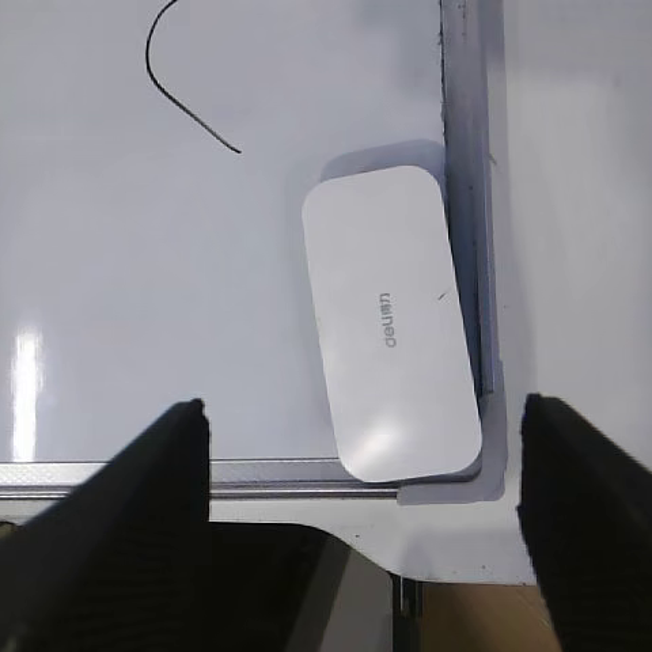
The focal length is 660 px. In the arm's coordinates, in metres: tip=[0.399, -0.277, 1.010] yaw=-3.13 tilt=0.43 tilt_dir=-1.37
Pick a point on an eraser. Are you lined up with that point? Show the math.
Eraser: at (391, 322)
Where the gripper would land: (387, 357)
Error right in the picture ≈ 0.001 m
Error up in the picture ≈ 0.015 m
Picture right, in the arm's axes = (cos(yaw), sin(yaw)) = (cos(-3.13), sin(-3.13)) = (-1.000, -0.012)
Picture up, in the arm's axes = (-sin(yaw), cos(yaw)) = (0.012, -1.000)
Move = error right × picture right + error up × picture up = 0.001 × (-1.000, -0.012) + 0.015 × (0.012, -1.000) = (-0.001, -0.015) m
Goal = tip + move = (0.399, -0.277) + (-0.001, -0.015) = (0.398, -0.292) m
Length of the move = √((-0.001)² + (-0.015)²) = 0.015 m
Lined up (within 0.02 m)? 0.015 < 0.02, so yes
